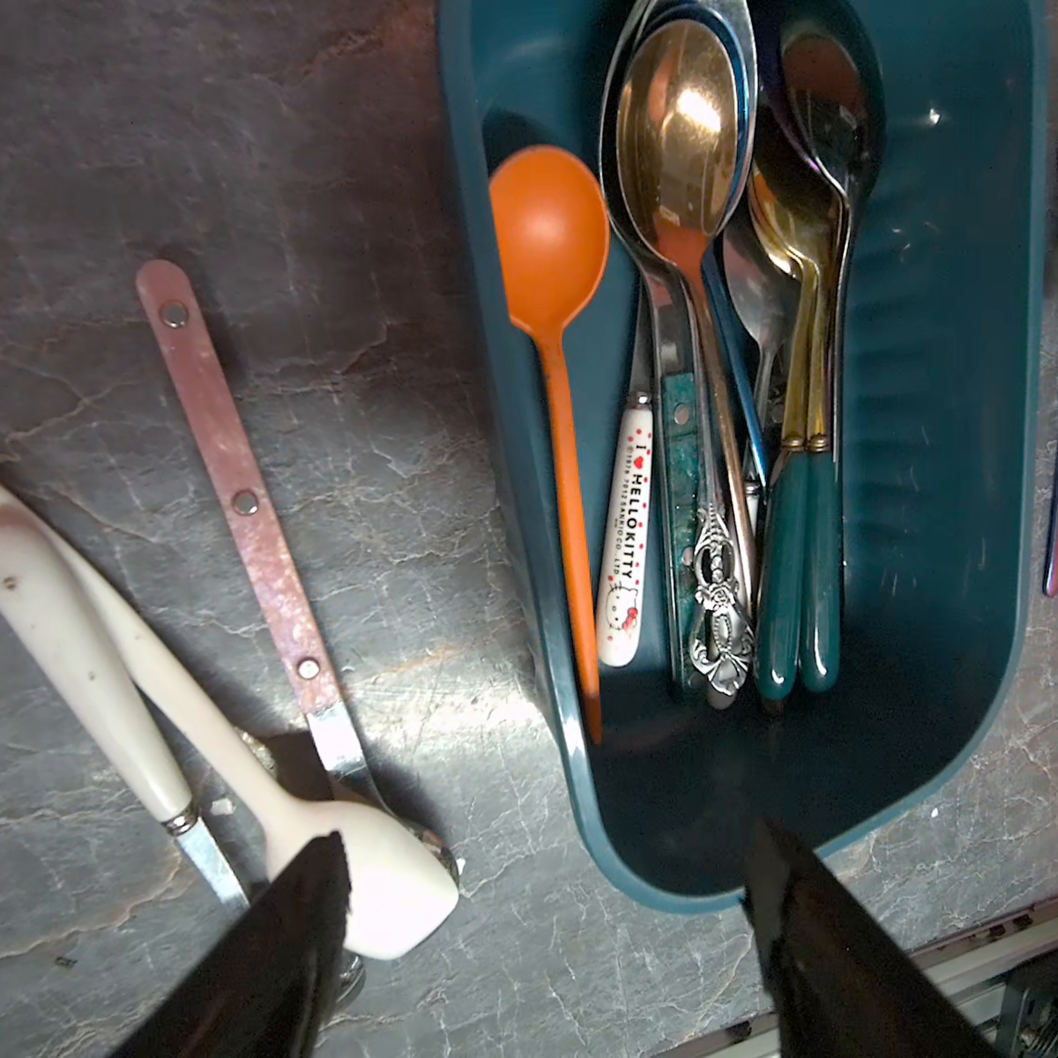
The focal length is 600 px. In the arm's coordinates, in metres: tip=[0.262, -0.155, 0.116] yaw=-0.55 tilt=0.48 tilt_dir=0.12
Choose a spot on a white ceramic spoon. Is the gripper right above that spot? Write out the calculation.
White ceramic spoon: at (402, 883)
Where the gripper would land: (428, 635)
Gap right in the image ≈ -0.015 m
Gap up in the image ≈ -0.062 m
Image right, in the arm's axes = (cos(yaw), sin(yaw)) = (cos(-0.55), sin(-0.55)) = (0.853, -0.523)
Image up, in the arm's axes = (-sin(yaw), cos(yaw)) = (0.523, 0.853)
Move = gap right * image right + gap up * image up = -0.015 * (0.853, -0.523) + (-0.062) * (0.523, 0.853) = (-0.045, -0.045) m
Target = tip + move = (0.262, -0.155) + (-0.045, -0.045) = (0.217, -0.200) m
Distance to move = sqrt((-0.045)^2 + (-0.045)^2) = 0.064 m
Lined up (within 0.02 m)? 0.064 >= 0.02, so no
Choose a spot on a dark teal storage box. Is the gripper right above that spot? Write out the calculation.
Dark teal storage box: at (690, 769)
Where the gripper would land: (428, 635)
Gap right in the image ≈ 0.084 m
Gap up in the image ≈ -0.049 m
Image right, in the arm's axes = (cos(yaw), sin(yaw)) = (cos(-0.55), sin(-0.55)) = (0.853, -0.523)
Image up, in the arm's axes = (-sin(yaw), cos(yaw)) = (0.523, 0.853)
Move = gap right * image right + gap up * image up = 0.084 * (0.853, -0.523) + (-0.049) * (0.523, 0.853) = (0.046, -0.086) m
Target = tip + move = (0.262, -0.155) + (0.046, -0.086) = (0.308, -0.241) m
Distance to move = sqrt(0.046^2 + (-0.086)^2) = 0.098 m
Lined up (within 0.02 m)? 0.098 >= 0.02, so no
